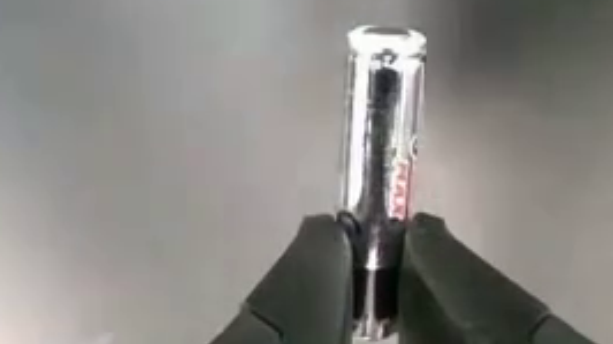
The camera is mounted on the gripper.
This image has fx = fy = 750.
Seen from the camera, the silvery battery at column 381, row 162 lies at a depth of 10.1 cm.
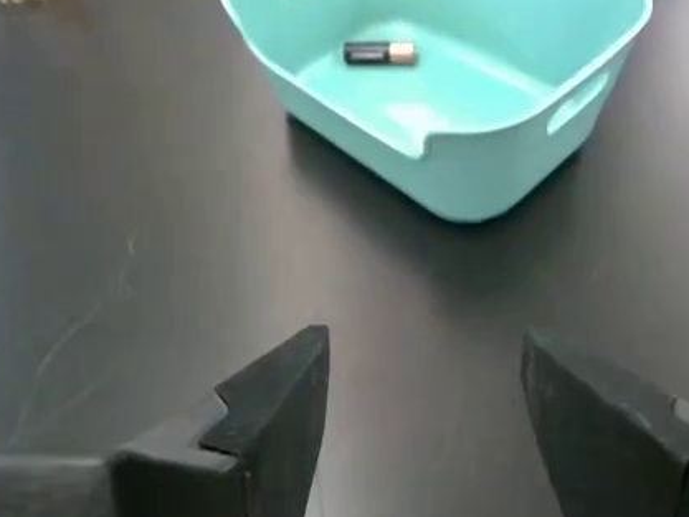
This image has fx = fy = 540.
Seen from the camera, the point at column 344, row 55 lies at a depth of 40.2 cm.
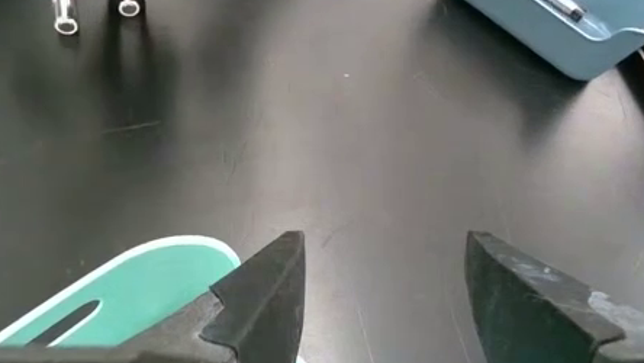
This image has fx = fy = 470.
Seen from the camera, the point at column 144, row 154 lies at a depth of 30.1 cm.
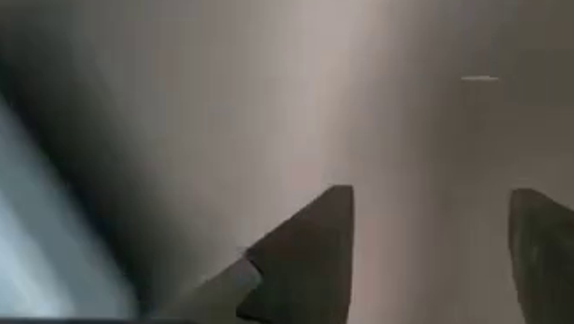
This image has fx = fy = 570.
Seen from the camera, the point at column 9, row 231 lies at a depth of 24.1 cm.
